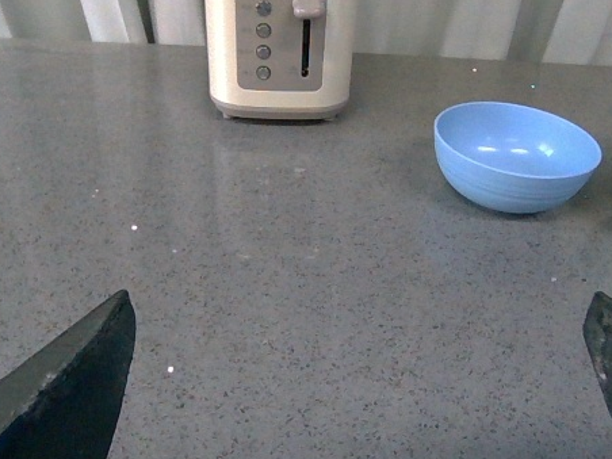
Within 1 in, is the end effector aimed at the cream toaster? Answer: No
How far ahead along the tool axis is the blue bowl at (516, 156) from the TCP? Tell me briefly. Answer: Approx. 14.9 in.
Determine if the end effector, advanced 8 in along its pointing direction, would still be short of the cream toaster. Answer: Yes
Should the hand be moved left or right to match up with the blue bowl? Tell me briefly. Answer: Right, as far as I can tell.
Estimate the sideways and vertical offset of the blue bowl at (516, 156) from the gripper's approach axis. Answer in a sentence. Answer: Move the gripper 7.5 in right and 5.9 in down.
